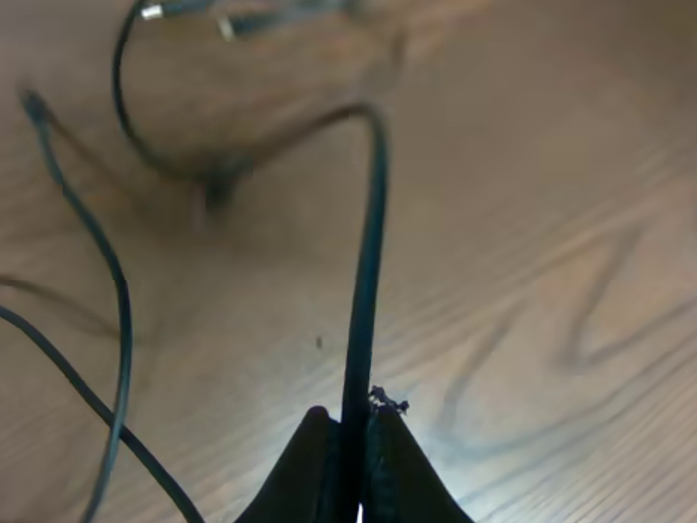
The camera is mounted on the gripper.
The spot at pixel (379, 40) is at a depth of 0.325 meters.
Comparing the spot at pixel (24, 280) and the spot at pixel (520, 78), the more distant object is the spot at pixel (520, 78).
Seen from the camera, the spot at pixel (176, 225) lies at a depth of 0.289 meters.
The camera sees the spot at pixel (225, 312) at a depth of 0.284 meters.
The direct distance between the spot at pixel (520, 78) and the spot at pixel (63, 42) works out to 0.298 meters.
In camera coordinates, the spot at pixel (63, 42) has a depth of 0.299 meters.
Looking through the camera, the spot at pixel (212, 331) is about 0.282 meters away.
